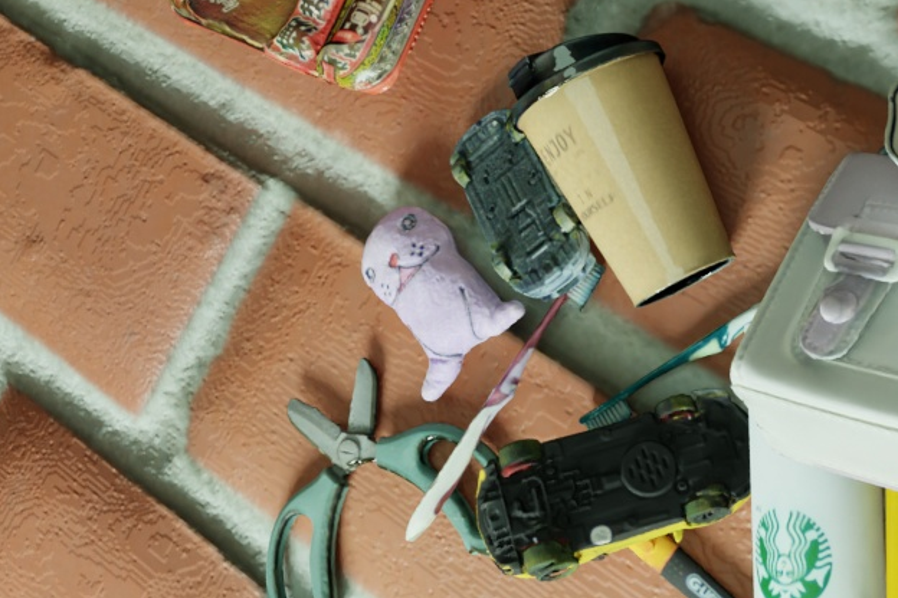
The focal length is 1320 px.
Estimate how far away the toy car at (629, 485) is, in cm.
69.4
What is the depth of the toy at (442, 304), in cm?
76.9
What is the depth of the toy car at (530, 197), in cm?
75.8
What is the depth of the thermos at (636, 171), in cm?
71.6
